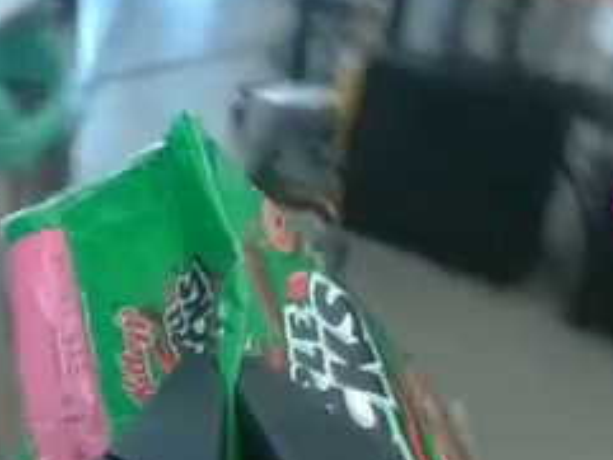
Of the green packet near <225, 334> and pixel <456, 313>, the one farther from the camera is pixel <456, 313>.
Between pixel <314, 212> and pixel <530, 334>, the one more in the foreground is pixel <530, 334>.
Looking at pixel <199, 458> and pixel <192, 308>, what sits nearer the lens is pixel <199, 458>.
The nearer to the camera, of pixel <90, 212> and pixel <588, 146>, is pixel <90, 212>.
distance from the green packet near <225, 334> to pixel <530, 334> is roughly 233 cm
